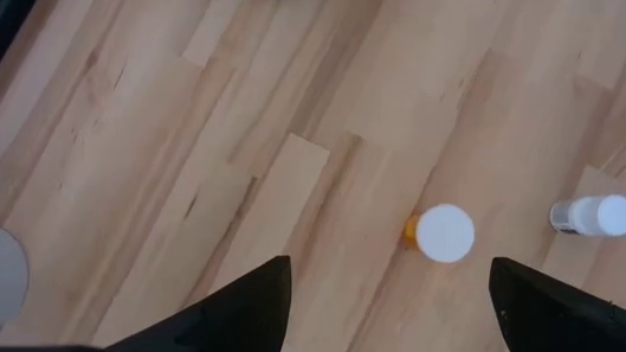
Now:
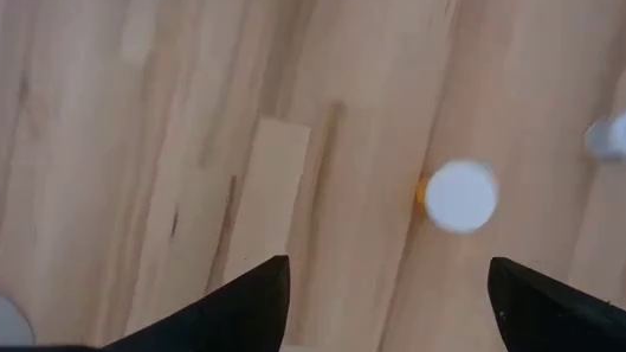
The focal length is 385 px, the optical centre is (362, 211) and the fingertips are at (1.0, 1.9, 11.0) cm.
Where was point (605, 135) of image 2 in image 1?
[565, 212]
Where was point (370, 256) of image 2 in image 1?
[355, 272]
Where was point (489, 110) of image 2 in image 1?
[479, 172]
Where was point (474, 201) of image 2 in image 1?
[457, 237]
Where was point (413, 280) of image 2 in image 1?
[388, 299]
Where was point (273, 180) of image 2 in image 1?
[288, 189]
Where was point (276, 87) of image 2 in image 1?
[310, 110]
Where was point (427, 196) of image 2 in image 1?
[418, 228]
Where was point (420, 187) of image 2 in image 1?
[410, 223]
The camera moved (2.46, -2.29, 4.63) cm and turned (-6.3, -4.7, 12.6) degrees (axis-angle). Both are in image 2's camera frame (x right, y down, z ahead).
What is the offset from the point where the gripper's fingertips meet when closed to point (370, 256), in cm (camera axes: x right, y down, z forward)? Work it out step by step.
In image 1: (355, 272)
Lens distortion: small
With the camera's turn undone = (355, 272) rotated by (6.3, 4.7, -12.6) degrees = (395, 226)
Shift in y = 226 - 256 = -30 px
Pixels from centre = 226 - 211 = 15 px
Depth = (focal length * move down - pixels from centre * move ahead) / shift = (385 * (-2.29) - 15 * 4.63) / (-30) = (-881.65 - 69.45) / (-30) = -951.1 / (-30) = 31.7 cm
Right of the camera = (x - centre x) * depth / focal length = (370 - 362) * 31.7 / 385 = 0.7 cm
Down from the camera = (y - centre y) * depth / focal length = (256 - 211) * 31.7 / 385 = 3.7 cm
From the fingertips = (right, down, depth) - fingertips = (0.7, 3.7, 31.7) - (1.0, 1.9, 11.0) = (-0.3, 1.8, 20.7) cm
If I closed now, would that point be between the fingertips? no
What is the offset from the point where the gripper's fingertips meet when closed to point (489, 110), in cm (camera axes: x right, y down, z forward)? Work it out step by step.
In image 1: (479, 172)
Lens distortion: small
With the camera's turn undone = (479, 172) rotated by (6.3, 4.7, -12.6) degrees = (500, 98)
Shift in y = 98 - 110 = -12 px
Pixels from centre = 98 - 211 = -113 px
Depth = (focal length * move down - pixels from centre * move ahead) / shift = (385 * (-2.29) - (-113) * 4.63) / (-12) = (-881.65 - (-523.19)) / (-12) = -358.46 / (-12) = 29.9 cm
Right of the camera = (x - centre x) * depth / focal length = (489 - 362) * 29.9 / 385 = 9.9 cm
Down from the camera = (y - centre y) * depth / focal length = (110 - 211) * 29.9 / 385 = -7.8 cm
From the fingertips = (right, down, depth) - fingertips = (9.9, -7.8, 29.9) - (1.0, 1.9, 11.0) = (8.9, -9.7, 18.9) cm
If I closed now, would that point be between the fingertips? no
